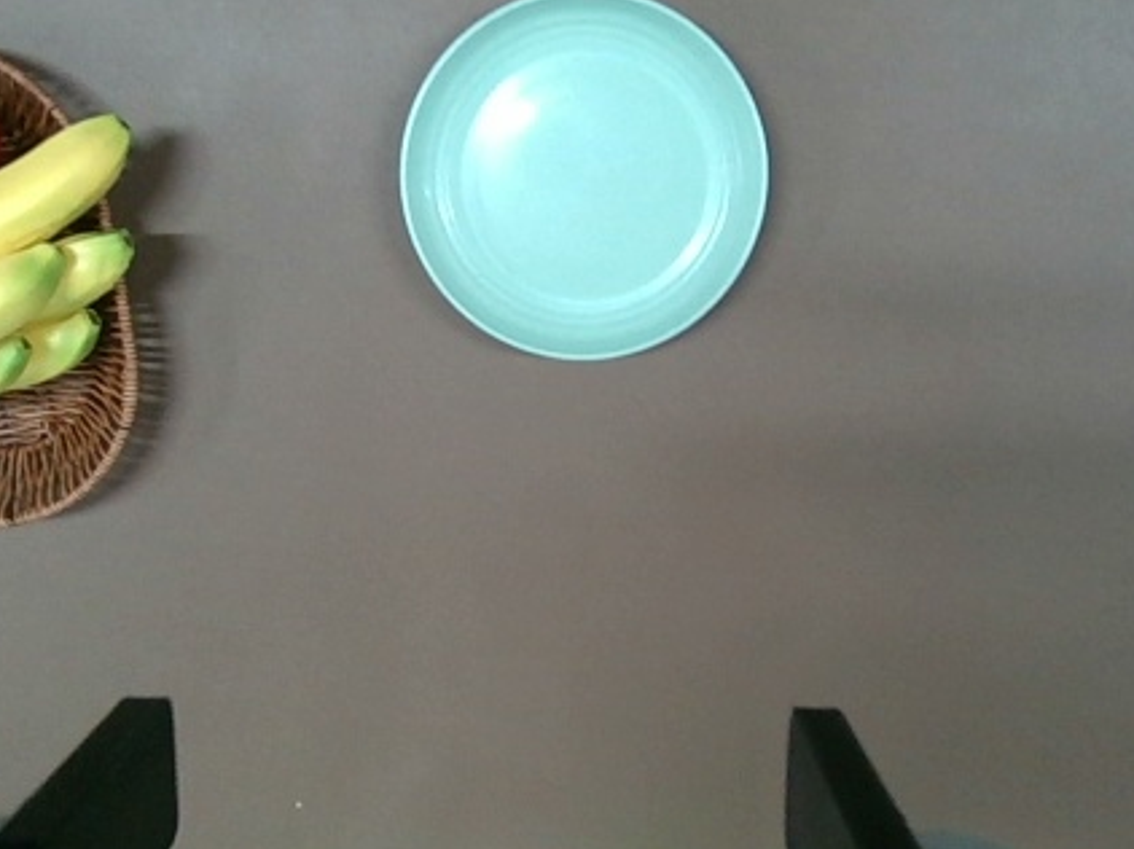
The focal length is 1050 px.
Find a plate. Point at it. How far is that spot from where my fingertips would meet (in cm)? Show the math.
Where the fingertips would meet: pixel (483, 767), depth ≈ 16.4 cm
Plate: pixel (584, 146), depth ≈ 58.1 cm
Forward = object depth - fingertip depth = 58.1 - 16.4 = 41.7 cm
Right of the fingertips ≈ 3.0 cm
Down from the fingertips ≈ -18.9 cm
Total distance = √(forward² + right² + down²) = √(41.7² + 3.0² + (-18.9)²) = 45.9 cm
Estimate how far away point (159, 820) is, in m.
0.15
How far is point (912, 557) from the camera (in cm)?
62.7
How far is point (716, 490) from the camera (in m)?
0.62
